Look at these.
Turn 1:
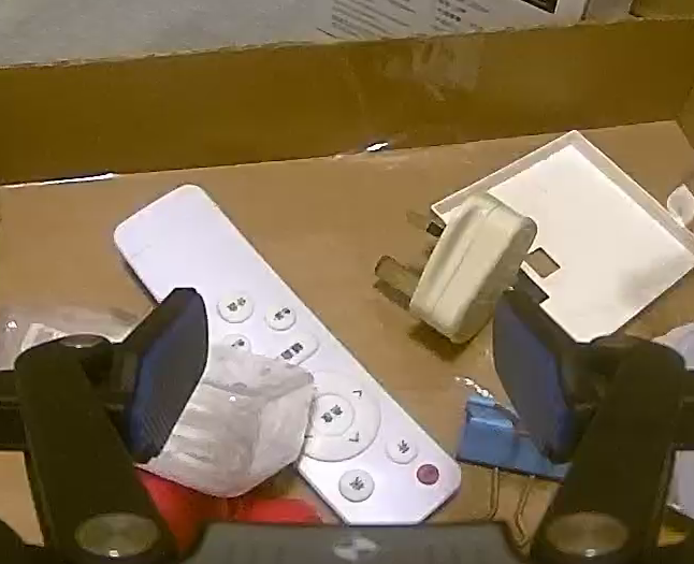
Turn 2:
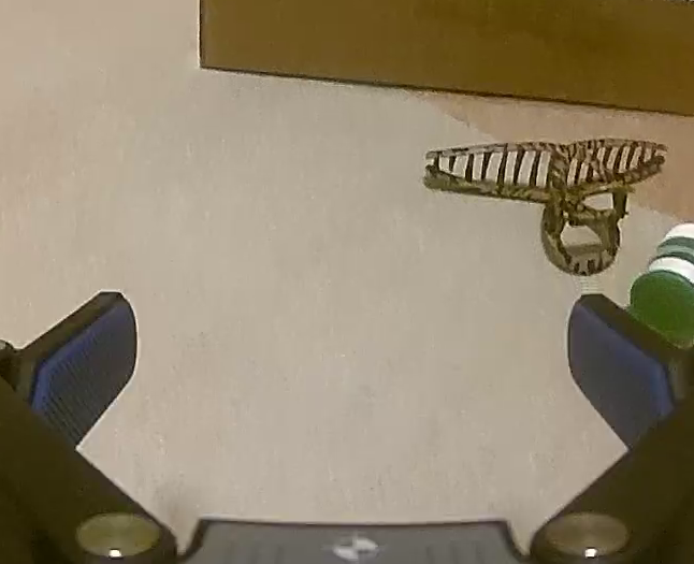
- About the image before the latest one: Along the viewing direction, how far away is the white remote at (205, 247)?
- 276 mm
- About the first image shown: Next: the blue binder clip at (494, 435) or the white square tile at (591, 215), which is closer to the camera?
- the blue binder clip
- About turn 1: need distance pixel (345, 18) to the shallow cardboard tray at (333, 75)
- 93 mm
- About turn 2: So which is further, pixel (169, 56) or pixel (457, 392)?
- pixel (169, 56)
